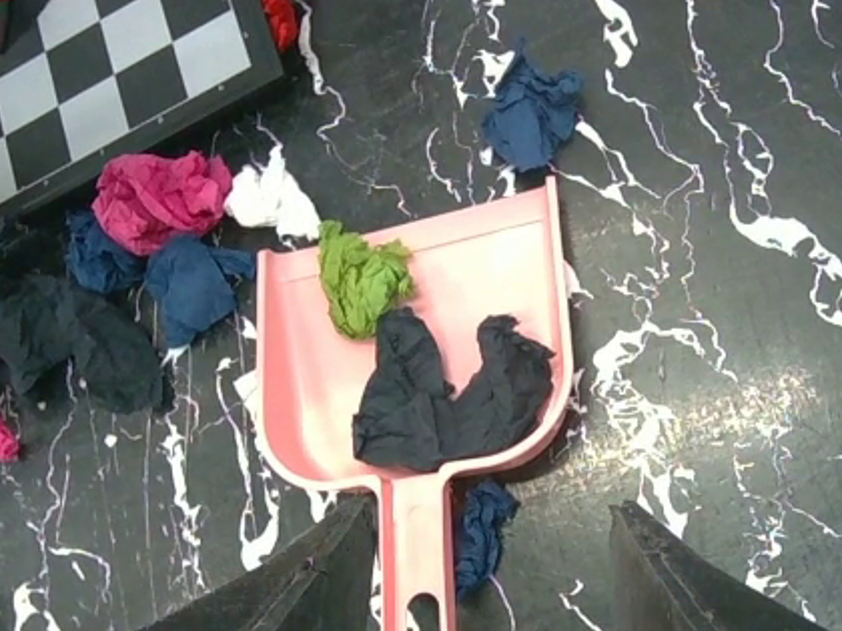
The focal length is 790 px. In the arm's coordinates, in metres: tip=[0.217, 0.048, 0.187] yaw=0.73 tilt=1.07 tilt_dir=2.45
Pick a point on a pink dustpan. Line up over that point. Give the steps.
Pink dustpan: at (488, 259)
Where the gripper would land: (609, 545)
Gap right in the image ≈ -0.050 m
Gap up in the image ≈ 0.125 m
Image right, in the arm's axes = (cos(yaw), sin(yaw)) = (cos(0.73), sin(0.73)) = (0.745, 0.667)
Image up, in the arm's axes = (-sin(yaw), cos(yaw)) = (-0.667, 0.745)
Move = gap right × image right + gap up × image up = -0.050 × (0.745, 0.667) + 0.125 × (-0.667, 0.745) = (-0.121, 0.060) m
Goal = tip + move = (0.217, 0.048) + (-0.121, 0.060) = (0.096, 0.108) m
Length of the move = √((-0.121)² + 0.060²) = 0.135 m
Already lined up (within 0.02 m)? 0.135 ≥ 0.02, so no
